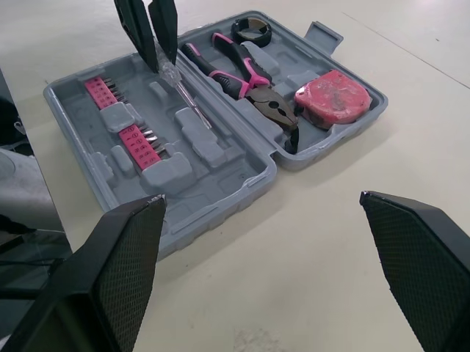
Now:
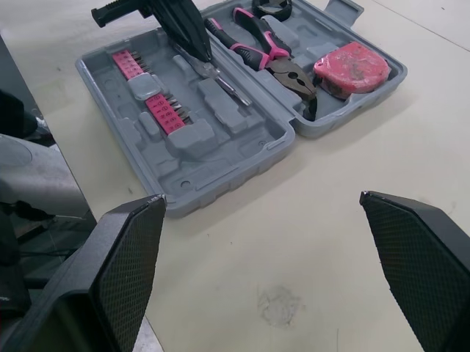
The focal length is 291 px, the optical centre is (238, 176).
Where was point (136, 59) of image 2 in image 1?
[109, 86]
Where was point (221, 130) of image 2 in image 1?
[199, 163]
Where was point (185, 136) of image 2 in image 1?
[160, 172]
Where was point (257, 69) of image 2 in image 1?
[236, 98]
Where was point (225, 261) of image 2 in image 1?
[203, 311]
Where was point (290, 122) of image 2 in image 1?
[271, 156]
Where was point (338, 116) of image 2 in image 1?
[321, 148]
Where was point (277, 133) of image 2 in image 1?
[258, 165]
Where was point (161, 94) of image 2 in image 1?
[136, 126]
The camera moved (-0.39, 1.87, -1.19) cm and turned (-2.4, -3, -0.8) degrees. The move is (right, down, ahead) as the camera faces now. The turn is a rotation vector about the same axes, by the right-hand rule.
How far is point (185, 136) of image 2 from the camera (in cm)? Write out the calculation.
In image 1: (160, 172)
Lens distortion: small
With the camera's turn undone = (160, 172) rotated by (2.4, 3, 0.8) degrees = (176, 159)
Shift in y = 159 - 136 = 23 px
Pixels from centre = 159 - 176 = -17 px
Depth = (focal length * move down - pixels from centre * move ahead) / shift = (291 * 1.87 - (-17) * (-1.19)) / 23 = (544.17 - 20.23) / 23 = 523.94 / 23 = 22.8 cm
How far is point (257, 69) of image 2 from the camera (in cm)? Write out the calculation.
In image 1: (236, 98)
Lens distortion: small
With the camera's turn undone = (236, 98) rotated by (2.4, 3, 0.8) degrees = (253, 85)
Shift in y = 85 - 69 = 16 px
Pixels from centre = 85 - 176 = -91 px
Depth = (focal length * move down - pixels from centre * move ahead) / shift = (291 * 1.87 - (-91) * (-1.19)) / 16 = (544.17 - 108.29) / 16 = 435.88 / 16 = 27.2 cm
